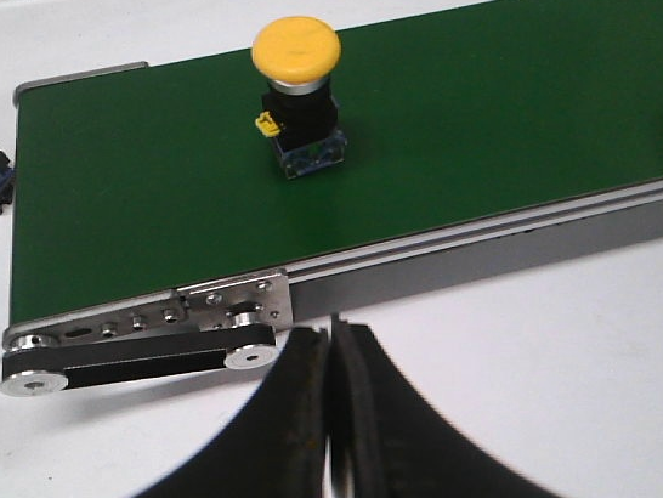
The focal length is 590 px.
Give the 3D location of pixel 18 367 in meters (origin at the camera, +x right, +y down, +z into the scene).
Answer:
(-0.136, 0.051, 0.262)

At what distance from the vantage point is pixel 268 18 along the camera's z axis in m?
0.475

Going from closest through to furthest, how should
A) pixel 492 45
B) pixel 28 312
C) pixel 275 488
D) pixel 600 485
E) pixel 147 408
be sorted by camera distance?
1. pixel 275 488
2. pixel 28 312
3. pixel 600 485
4. pixel 147 408
5. pixel 492 45

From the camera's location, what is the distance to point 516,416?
1.038ft

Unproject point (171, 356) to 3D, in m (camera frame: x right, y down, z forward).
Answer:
(-0.075, 0.051, 0.283)

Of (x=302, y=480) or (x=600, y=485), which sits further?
(x=600, y=485)

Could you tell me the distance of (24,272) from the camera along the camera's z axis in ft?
0.946

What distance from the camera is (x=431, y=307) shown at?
0.348 metres

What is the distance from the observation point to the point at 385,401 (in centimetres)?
8.7

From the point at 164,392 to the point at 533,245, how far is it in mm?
231

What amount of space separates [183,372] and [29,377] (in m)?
0.069

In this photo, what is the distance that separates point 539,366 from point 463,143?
12.8 centimetres

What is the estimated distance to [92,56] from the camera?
18.01 inches

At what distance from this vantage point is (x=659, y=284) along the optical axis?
0.351 m

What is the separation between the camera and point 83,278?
0.285m

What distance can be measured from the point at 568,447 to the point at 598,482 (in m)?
0.020

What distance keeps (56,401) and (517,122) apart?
11.55 inches

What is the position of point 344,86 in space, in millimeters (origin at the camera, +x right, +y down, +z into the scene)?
(7, -94, 342)

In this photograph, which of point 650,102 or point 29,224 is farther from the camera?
point 650,102

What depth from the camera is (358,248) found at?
29.2 centimetres

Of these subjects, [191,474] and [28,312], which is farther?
[28,312]

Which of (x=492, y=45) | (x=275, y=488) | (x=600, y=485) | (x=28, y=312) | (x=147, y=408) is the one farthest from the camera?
(x=492, y=45)

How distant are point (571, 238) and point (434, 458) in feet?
1.066
